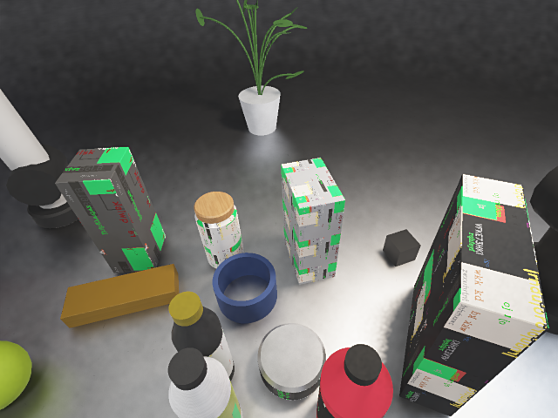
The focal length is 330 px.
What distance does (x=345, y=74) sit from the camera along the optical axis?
1.113 m

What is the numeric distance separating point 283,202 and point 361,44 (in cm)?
109.7

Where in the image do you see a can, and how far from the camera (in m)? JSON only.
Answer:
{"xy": [291, 360], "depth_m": 0.397}

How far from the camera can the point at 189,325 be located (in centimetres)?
31.2

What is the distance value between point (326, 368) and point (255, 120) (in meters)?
0.632

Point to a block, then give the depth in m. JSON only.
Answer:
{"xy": [119, 295], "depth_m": 0.481}

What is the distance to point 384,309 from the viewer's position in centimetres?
47.9

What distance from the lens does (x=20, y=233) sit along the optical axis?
623 millimetres

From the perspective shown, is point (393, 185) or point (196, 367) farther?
point (393, 185)

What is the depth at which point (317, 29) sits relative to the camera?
4.943 feet

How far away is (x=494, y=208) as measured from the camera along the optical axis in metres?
0.317

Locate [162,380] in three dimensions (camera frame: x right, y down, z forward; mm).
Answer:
(-150, 220, 420)

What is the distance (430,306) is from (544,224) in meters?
0.402

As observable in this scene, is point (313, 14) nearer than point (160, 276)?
No

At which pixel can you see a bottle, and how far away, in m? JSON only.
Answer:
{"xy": [199, 329], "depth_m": 0.322}

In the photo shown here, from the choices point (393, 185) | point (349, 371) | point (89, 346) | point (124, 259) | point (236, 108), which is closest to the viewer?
point (349, 371)

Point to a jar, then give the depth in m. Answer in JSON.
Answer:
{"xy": [218, 226], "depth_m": 0.467}

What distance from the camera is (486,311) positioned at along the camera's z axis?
0.794 ft

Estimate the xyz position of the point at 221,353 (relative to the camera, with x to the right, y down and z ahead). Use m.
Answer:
(-0.064, 0.159, 0.361)

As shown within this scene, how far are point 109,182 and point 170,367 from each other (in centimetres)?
25.3

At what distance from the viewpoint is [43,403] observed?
1.332 ft
